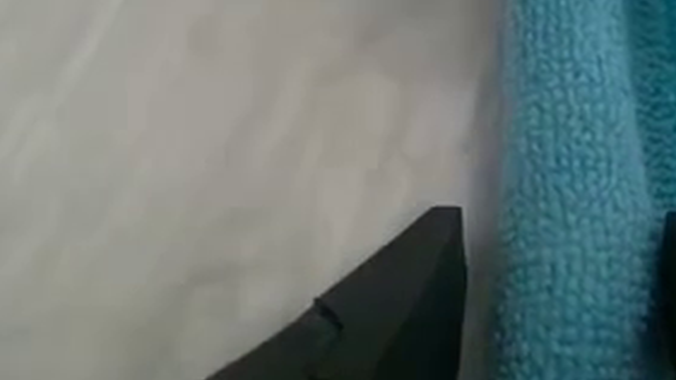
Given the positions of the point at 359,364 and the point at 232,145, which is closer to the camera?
the point at 359,364

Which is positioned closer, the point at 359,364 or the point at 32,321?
the point at 359,364

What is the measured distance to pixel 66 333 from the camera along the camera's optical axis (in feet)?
0.35

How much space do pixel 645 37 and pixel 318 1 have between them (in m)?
0.05

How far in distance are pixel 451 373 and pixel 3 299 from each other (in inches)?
2.25

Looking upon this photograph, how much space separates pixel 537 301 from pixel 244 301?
0.126 ft

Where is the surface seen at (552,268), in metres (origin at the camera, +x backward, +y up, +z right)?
(-0.102, -0.011, 0.029)

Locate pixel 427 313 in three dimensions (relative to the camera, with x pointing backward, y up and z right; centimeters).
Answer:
(-7.7, -1.2, 0.9)

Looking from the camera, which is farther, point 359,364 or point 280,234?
point 280,234

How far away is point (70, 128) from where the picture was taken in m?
0.11

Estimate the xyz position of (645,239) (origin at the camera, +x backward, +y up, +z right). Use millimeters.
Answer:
(-103, -7, 42)

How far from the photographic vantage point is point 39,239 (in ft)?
0.36

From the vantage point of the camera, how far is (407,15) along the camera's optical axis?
0.12 m

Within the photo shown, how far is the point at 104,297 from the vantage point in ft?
0.36

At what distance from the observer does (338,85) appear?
4.57 inches

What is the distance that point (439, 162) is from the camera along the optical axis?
0.11m

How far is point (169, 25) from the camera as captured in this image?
118mm

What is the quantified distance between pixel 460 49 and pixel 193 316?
0.05m

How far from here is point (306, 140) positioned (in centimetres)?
11.4

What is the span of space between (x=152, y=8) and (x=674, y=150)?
0.262 ft

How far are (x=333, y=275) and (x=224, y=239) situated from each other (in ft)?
0.05
